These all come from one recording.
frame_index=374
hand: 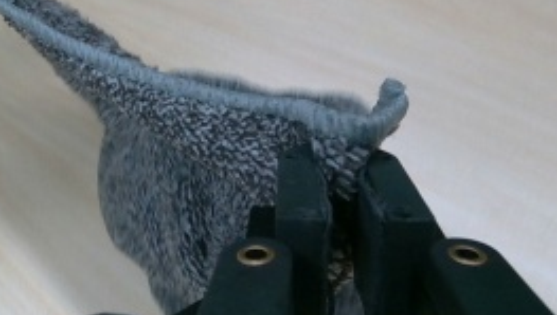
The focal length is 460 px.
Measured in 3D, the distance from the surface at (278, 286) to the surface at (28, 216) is 0.24 m.
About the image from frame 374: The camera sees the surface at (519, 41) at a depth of 0.29 m.
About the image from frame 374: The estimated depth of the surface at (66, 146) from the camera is 0.28 m.
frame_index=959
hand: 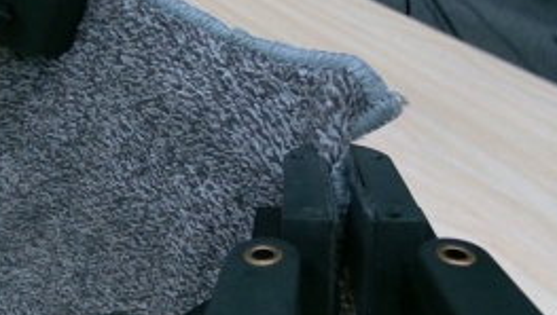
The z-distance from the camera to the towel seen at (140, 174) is 0.12 m.
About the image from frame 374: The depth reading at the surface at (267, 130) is 0.12 m.
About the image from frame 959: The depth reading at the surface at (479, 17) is 1.52 m.
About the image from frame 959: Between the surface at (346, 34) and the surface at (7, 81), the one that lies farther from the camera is the surface at (346, 34).
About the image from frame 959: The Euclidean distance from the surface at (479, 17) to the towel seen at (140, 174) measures 1.64 m.
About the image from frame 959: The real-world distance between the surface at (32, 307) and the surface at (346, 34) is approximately 0.29 m.
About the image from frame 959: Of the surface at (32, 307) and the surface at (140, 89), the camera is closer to the surface at (140, 89).
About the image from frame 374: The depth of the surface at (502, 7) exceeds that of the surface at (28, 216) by 0.04 m.
